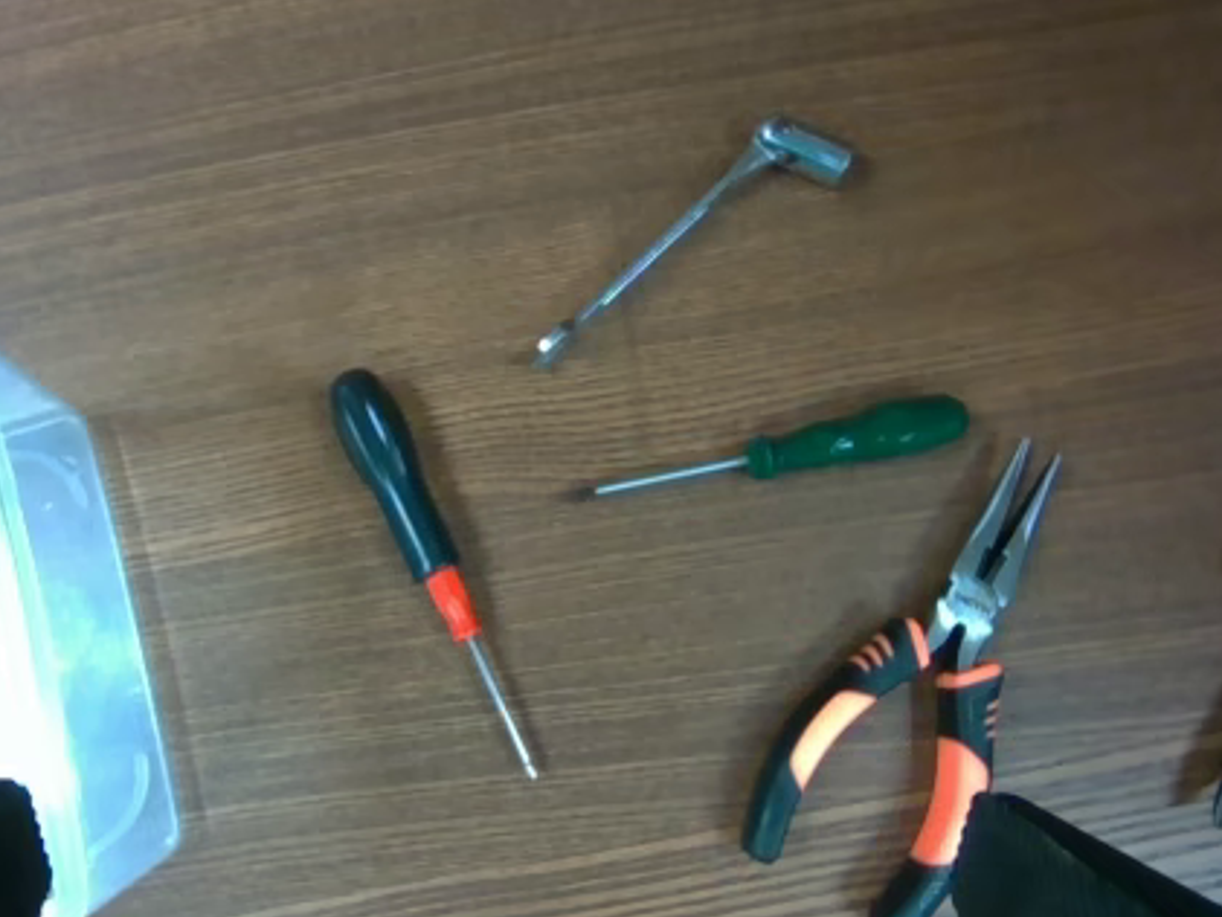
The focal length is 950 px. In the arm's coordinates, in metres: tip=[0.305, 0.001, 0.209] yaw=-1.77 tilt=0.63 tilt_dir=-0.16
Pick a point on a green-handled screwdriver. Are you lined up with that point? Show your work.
Green-handled screwdriver: at (901, 428)
Spot straight below the gripper: (518, 729)
Error right in the image ≈ 0.126 m
Error up in the image ≈ 0.097 m
Image right, in the arm's axes = (cos(yaw), sin(yaw)) = (cos(-1.77), sin(-1.77)) = (-0.198, -0.980)
Image up, in the arm's axes = (-sin(yaw), cos(yaw)) = (0.980, -0.198)
Move = error right · image right + error up · image up = 0.126 · (-0.198, -0.980) + 0.097 · (0.980, -0.198) = (0.070, -0.143) m
Target = tip + move = (0.305, 0.001) + (0.070, -0.143) = (0.375, -0.142) m
Length of the move = √(0.070² + (-0.143)²) = 0.159 m
Lined up (within 0.02 m)? 0.159 ≥ 0.02, so no
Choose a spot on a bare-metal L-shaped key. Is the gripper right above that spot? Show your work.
Bare-metal L-shaped key: at (785, 146)
Spot straight below the gripper: (518, 729)
Error right in the image ≈ 0.097 m
Error up in the image ≈ 0.203 m
Image right, in the arm's axes = (cos(yaw), sin(yaw)) = (cos(-1.77), sin(-1.77)) = (-0.198, -0.980)
Image up, in the arm's axes = (-sin(yaw), cos(yaw)) = (0.980, -0.198)
Move = error right · image right + error up · image up = 0.097 · (-0.198, -0.980) + 0.203 · (0.980, -0.198) = (0.180, -0.135) m
Target = tip + move = (0.305, 0.001) + (0.180, -0.135) = (0.485, -0.134) m
Length of the move = √(0.180² + (-0.135)²) = 0.225 m
Lined up (within 0.02 m)? 0.225 ≥ 0.02, so no
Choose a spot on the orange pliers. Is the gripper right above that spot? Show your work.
Orange pliers: at (907, 648)
Spot straight below the gripper: (518, 729)
Error right in the image ≈ 0.123 m
Error up in the image ≈ 0.026 m
Image right, in the arm's axes = (cos(yaw), sin(yaw)) = (cos(-1.77), sin(-1.77)) = (-0.198, -0.980)
Image up, in the arm's axes = (-sin(yaw), cos(yaw)) = (0.980, -0.198)
Move = error right · image right + error up · image up = 0.123 · (-0.198, -0.980) + 0.026 · (0.980, -0.198) = (0.001, -0.126) m
Target = tip + move = (0.305, 0.001) + (0.001, -0.126) = (0.306, -0.125) m
Length of the move = √(0.001² + (-0.126)²) = 0.126 m
Lined up (within 0.02 m)? 0.126 ≥ 0.02, so no
